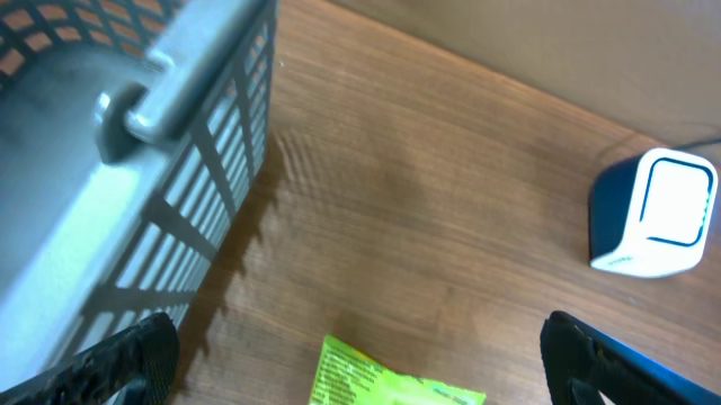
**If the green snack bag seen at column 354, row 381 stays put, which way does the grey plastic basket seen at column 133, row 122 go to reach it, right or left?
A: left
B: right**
B: right

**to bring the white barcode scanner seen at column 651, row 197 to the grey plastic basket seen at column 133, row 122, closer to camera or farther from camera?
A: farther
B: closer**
B: closer

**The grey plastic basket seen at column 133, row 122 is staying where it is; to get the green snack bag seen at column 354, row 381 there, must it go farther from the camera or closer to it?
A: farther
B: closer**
B: closer

